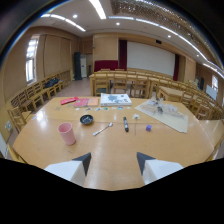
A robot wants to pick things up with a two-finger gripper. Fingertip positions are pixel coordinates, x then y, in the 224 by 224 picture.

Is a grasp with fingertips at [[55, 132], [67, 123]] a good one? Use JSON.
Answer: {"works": false, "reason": "slips"}

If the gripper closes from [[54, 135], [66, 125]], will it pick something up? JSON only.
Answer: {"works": false, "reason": "slips"}

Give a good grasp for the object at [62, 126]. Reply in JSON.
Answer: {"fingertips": [[58, 134], [74, 128]]}

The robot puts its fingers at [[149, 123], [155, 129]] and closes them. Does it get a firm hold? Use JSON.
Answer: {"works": false, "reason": "misses"}

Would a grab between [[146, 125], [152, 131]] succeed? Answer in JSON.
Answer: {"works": true}

